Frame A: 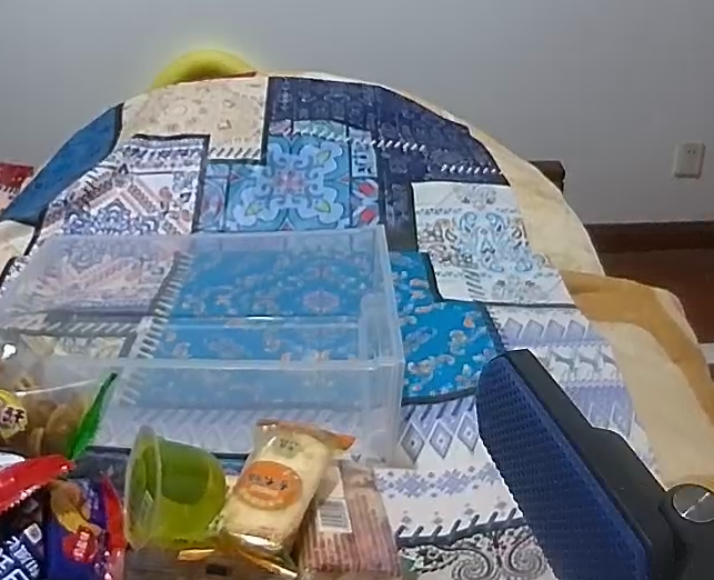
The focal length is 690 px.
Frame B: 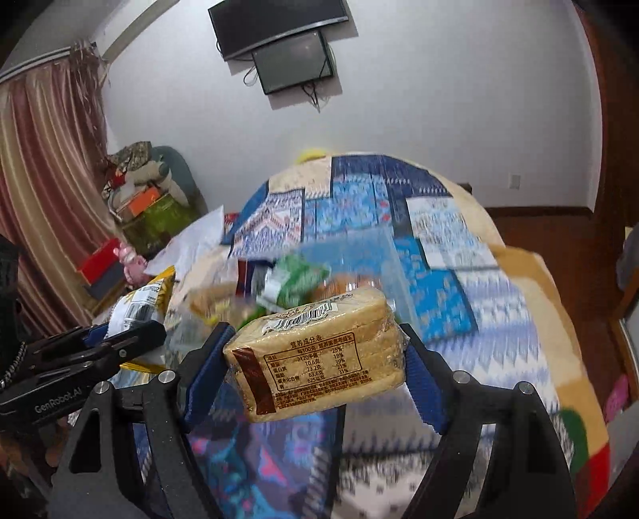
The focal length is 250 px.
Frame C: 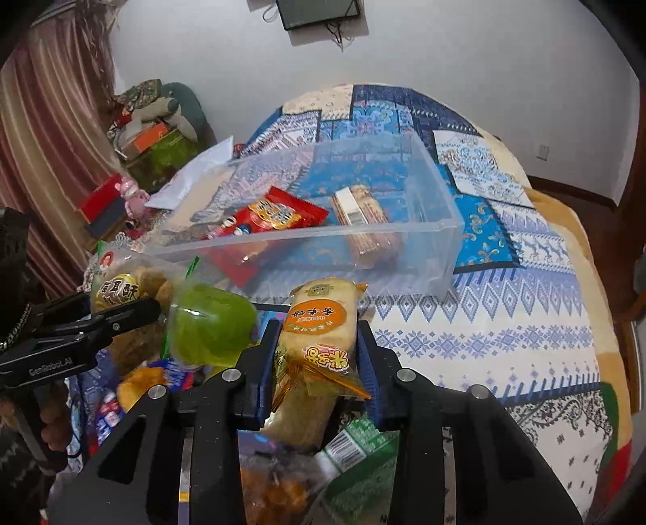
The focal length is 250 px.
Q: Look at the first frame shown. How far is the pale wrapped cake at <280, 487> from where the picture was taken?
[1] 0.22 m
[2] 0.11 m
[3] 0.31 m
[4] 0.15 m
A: [3]
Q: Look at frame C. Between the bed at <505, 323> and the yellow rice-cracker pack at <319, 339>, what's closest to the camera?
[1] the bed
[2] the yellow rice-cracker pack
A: [2]
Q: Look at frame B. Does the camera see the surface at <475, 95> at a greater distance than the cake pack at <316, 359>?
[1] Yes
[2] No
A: [1]
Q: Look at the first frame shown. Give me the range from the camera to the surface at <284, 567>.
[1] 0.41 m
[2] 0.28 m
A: [2]
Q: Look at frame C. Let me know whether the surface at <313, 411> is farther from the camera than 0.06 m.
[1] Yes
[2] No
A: [1]
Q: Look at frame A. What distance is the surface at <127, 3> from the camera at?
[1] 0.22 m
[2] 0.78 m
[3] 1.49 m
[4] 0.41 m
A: [3]
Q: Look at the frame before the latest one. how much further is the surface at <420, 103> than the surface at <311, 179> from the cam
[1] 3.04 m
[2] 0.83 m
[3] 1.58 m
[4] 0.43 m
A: [4]
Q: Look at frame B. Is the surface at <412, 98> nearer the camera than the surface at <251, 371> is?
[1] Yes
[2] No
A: [2]
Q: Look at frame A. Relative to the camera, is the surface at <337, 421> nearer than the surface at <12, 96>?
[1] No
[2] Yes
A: [2]
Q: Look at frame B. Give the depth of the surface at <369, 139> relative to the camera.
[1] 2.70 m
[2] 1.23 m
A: [2]
